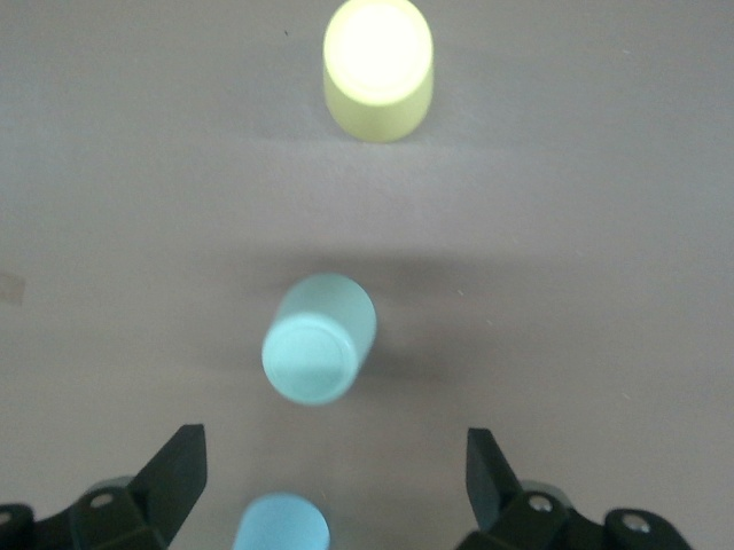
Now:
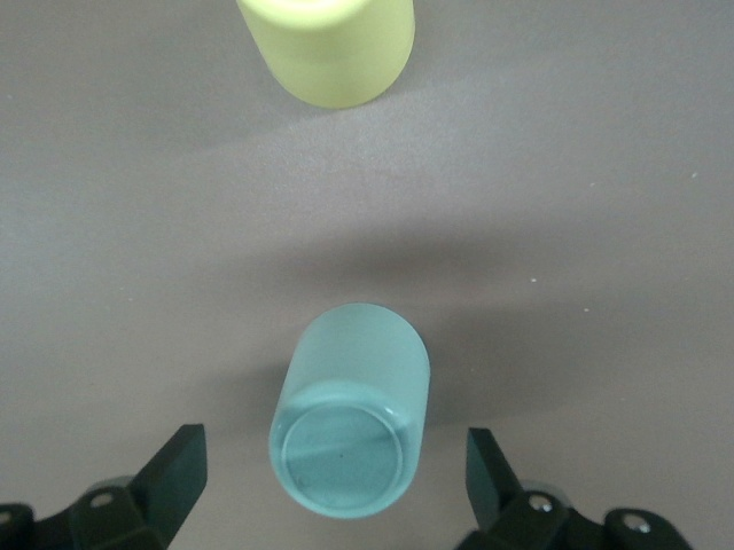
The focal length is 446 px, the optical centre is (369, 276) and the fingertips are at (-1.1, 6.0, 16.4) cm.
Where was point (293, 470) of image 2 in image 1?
[275, 362]
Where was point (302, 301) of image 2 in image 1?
[296, 269]
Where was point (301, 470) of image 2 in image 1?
[281, 364]
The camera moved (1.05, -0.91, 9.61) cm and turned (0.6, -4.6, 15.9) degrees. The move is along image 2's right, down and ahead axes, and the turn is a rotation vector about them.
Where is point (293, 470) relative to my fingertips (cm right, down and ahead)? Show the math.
Match in image 1: (275, 362)
Lens distortion: small
With the camera's turn undone = (275, 362) rotated by (-0.6, 4.6, -15.9) degrees = (339, 383)
Disparity in y = 383 - 470 = -87 px
Pixels from centre = 383 - 276 = 107 px
Depth = (focal length * move down - pixels from centre * move ahead) / disparity = (446 * (-0.91) - 107 * 9.61) / (-87) = (-405.86 - 1028.27) / (-87) = -1434.13 / (-87) = 16.5 cm
Right of the camera = (x - centre x) * depth / focal length = (293 - 369) * 16.5 / 446 = -2.8 cm
Down from the camera = (y - centre y) * depth / focal length = (470 - 276) * 16.5 / 446 = 7.2 cm
From the fingertips = (right, down, depth) - fingertips = (-2.8, 7.2, 16.5) - (-1.1, 6.0, 16.4) = (-1.7, 1.2, 0.1) cm
If I closed now, would that point be between the fingertips? maybe
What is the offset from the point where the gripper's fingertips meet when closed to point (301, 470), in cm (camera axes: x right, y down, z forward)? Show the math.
Match in image 1: (281, 364)
Lens distortion: small
With the camera's turn undone = (281, 364) rotated by (-0.6, 4.6, -15.9) degrees = (345, 384)
Disparity in y = 384 - 470 = -86 px
Pixels from centre = 384 - 276 = 108 px
Depth = (focal length * move down - pixels from centre * move ahead) / disparity = (446 * (-0.91) - 108 * 9.61) / (-86) = (-405.86 - 1037.88) / (-86) = -1443.74 / (-86) = 16.8 cm
Right of the camera = (x - centre x) * depth / focal length = (301 - 369) * 16.8 / 446 = -2.6 cm
Down from the camera = (y - centre y) * depth / focal length = (470 - 276) * 16.8 / 446 = 7.3 cm
From the fingertips = (right, down, depth) - fingertips = (-2.6, 7.3, 16.8) - (-1.1, 6.0, 16.4) = (-1.5, 1.3, 0.4) cm
If I closed now, would that point be between the fingertips? maybe
